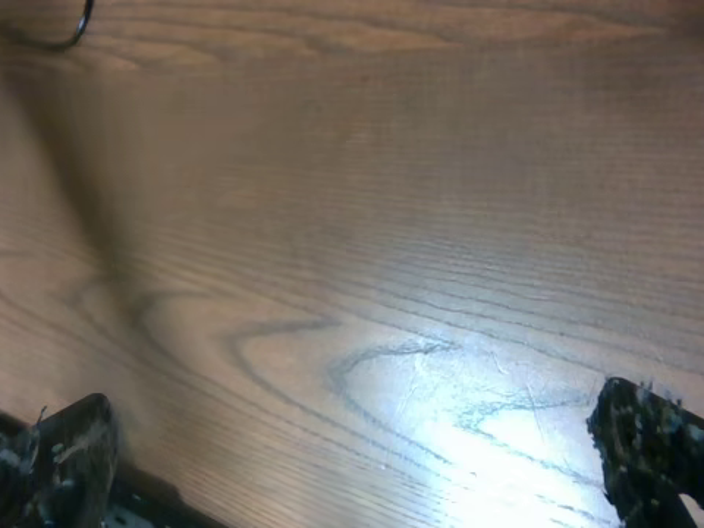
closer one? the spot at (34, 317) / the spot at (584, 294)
the spot at (584, 294)

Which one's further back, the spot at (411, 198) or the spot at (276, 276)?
the spot at (276, 276)

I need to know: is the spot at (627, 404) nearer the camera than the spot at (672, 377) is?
yes

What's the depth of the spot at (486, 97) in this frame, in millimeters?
roughly 274mm

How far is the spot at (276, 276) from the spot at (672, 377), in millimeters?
roughly 250mm

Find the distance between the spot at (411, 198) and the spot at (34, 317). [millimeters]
roughly 438mm

